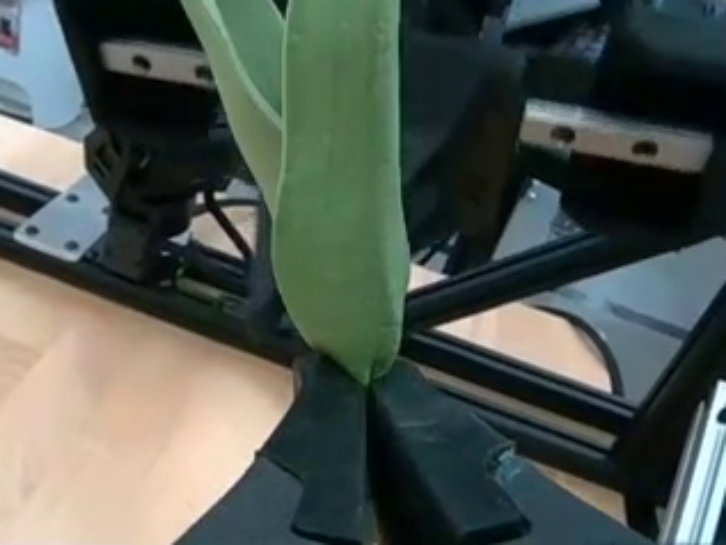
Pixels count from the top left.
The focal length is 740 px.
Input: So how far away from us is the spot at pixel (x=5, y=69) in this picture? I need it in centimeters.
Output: 219.8 cm
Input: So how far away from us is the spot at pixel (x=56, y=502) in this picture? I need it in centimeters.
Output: 37.0 cm
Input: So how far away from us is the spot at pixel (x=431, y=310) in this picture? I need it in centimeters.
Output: 46.8 cm
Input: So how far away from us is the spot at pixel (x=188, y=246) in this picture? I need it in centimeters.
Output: 52.8 cm
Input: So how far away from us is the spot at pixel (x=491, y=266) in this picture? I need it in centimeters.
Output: 45.6 cm
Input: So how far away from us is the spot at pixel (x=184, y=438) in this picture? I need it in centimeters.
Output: 43.0 cm
